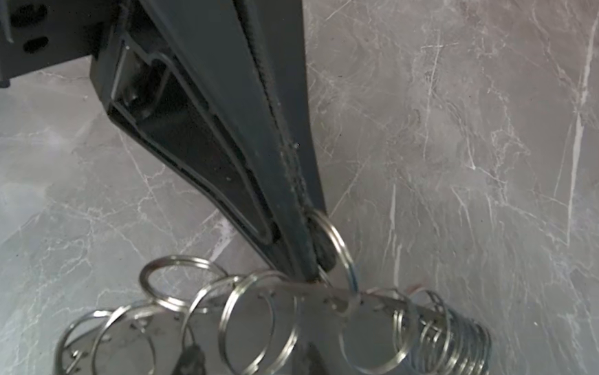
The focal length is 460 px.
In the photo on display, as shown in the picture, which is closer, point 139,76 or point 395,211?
point 139,76

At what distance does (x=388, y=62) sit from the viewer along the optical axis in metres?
0.39

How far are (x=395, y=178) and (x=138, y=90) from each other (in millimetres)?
229

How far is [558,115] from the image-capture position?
404mm

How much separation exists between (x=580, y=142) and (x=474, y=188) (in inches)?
4.60

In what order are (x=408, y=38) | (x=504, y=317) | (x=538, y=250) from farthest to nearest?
(x=408, y=38)
(x=538, y=250)
(x=504, y=317)

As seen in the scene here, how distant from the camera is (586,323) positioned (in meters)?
0.30

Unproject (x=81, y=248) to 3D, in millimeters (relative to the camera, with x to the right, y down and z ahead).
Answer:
(-120, 30, 250)

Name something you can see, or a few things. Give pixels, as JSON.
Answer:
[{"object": "keyring", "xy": [361, 346]}]

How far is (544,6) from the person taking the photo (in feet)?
1.64

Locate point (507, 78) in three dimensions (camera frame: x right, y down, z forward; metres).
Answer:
(0.177, -0.092, 0.415)

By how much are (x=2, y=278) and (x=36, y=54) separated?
0.16 meters

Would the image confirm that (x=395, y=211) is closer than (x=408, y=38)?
Yes

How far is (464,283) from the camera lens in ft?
0.98

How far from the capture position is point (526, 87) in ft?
1.36

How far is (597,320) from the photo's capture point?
308mm

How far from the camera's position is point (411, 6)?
446mm

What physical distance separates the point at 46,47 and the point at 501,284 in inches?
10.99
